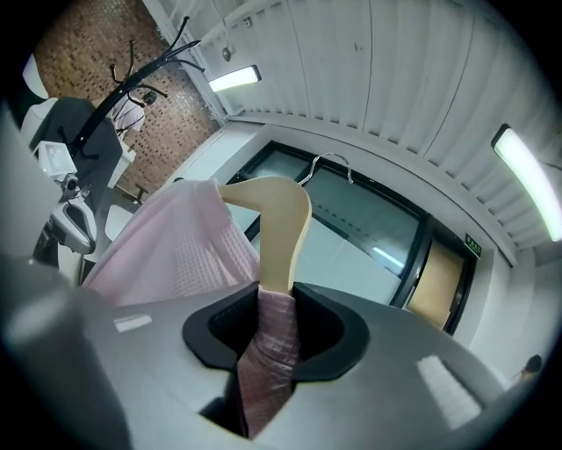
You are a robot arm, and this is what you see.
Q: depth from camera for the spot at pixel column 340, row 253
Use m. No need to be exact.
A: 1.2 meters
Q: What's the z-distance of the spot at pixel column 334, row 182 from the camera? Use m. No need to be exact.
A: 1.6 meters
Q: Ranking the spot at pixel column 168, row 177 and the spot at pixel column 337, row 229 by distance from the camera, which comes out farther?
A: the spot at pixel column 168, row 177
